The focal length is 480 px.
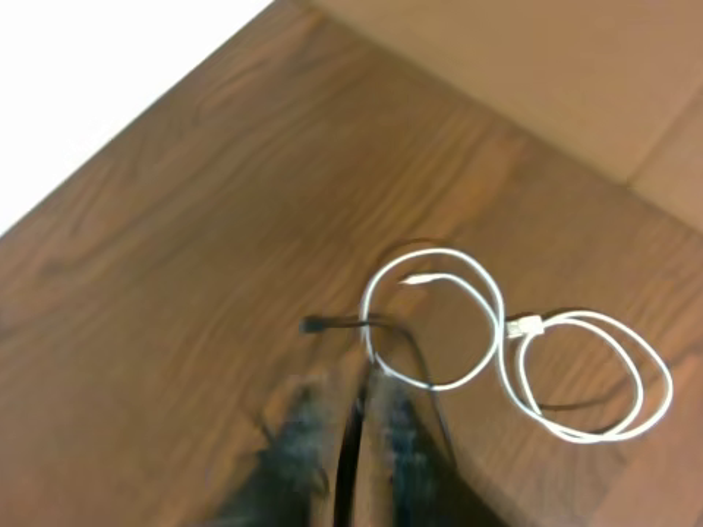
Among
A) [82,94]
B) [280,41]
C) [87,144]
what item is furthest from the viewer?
[280,41]

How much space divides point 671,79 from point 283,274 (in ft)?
1.015

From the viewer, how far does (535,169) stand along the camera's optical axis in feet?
1.373

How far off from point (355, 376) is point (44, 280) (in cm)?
30.5

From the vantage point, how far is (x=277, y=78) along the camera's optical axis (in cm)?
49.4

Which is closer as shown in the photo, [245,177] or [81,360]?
[81,360]

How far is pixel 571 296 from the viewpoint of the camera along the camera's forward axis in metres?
0.374

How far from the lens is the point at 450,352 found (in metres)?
0.369

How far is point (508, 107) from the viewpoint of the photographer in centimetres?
43.1

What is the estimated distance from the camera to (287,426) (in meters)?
0.362

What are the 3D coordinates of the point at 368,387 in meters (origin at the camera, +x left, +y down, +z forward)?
(-0.013, 0.095, 0.366)

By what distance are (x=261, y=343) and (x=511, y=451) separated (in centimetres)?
20.6

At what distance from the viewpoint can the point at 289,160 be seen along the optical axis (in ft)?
1.491

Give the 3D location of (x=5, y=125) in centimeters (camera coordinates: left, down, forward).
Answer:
(30.1, -12.0, 40.2)

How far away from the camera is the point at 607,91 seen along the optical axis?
34.2 cm

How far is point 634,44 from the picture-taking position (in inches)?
11.83

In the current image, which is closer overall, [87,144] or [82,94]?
[82,94]

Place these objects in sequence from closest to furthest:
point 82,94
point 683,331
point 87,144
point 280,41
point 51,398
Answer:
point 683,331 < point 51,398 < point 82,94 < point 87,144 < point 280,41

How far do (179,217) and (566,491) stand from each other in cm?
38.6

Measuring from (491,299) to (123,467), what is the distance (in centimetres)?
31.6

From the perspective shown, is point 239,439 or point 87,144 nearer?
point 239,439

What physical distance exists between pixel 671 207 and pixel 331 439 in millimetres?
325

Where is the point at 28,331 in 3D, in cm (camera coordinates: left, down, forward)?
(28.9, 6.1, 41.7)
